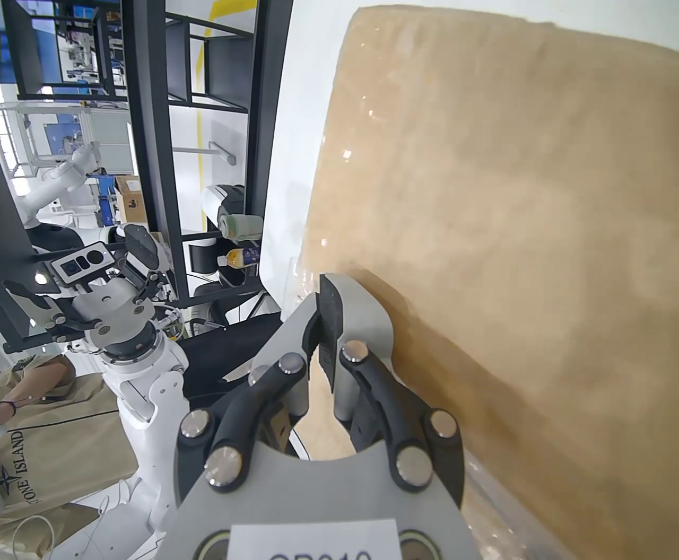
> By what amount is the spot at pixel (154, 251) deeper than the spot at pixel (302, 481)? I need it in cm.
My estimate is 20.8cm.
> How far from the camera would you say the spot at pixel (394, 304) is? I need it in cm.
Its depth is about 12.4cm.
> In terms of distance from the camera, does the spot at pixel (312, 62) exceed the spot at pixel (71, 279)?
Yes
> The spot at pixel (394, 304) from the spot at pixel (81, 255), distance? I need it in cm.
Just about 37.5cm.
> how far is it the spot at pixel (71, 279) to the spot at pixel (154, 251)
I need it in cm.
Best guess: 11.1cm.
